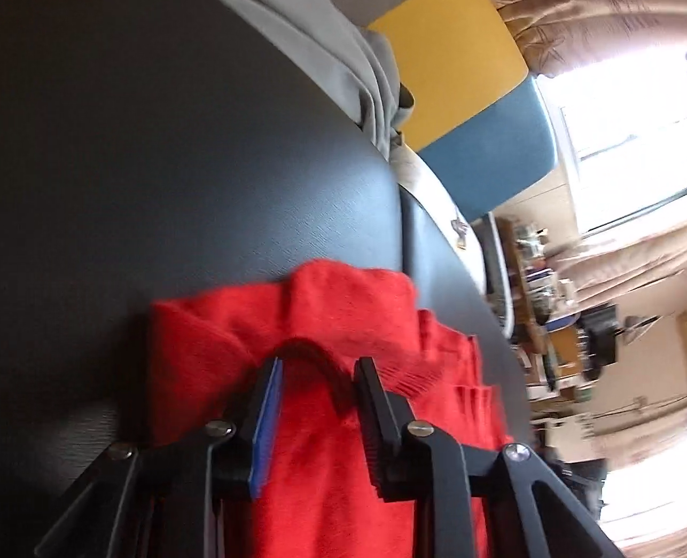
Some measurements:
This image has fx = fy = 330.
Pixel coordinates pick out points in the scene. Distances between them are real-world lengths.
Please determine how far apart the spot at pixel 388,458 and the spot at pixel 275,125 are.
Answer:
About 23.1 centimetres, straight-line.
Which is further into the scene, the spot at pixel 388,458 or the grey folded garment at 304,17?
Answer:
The grey folded garment at 304,17, I'd say.
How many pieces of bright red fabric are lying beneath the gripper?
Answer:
One
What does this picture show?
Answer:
A black two-fingered gripper is positioned over a red piece of fabric lying on a dark surface, with a cluttered room in the background.
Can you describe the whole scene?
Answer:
A rumpled red cloth lies on a black surface, with the dark jaws of a gripper reaching over it from the bottom of the picture. Grey and white fabrics are near the far edge of the surface, close to a yellow and blue panel. The tilted background shows bright windows with beige curtains and a shelf crowded with assorted items.
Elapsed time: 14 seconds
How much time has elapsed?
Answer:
14 seconds
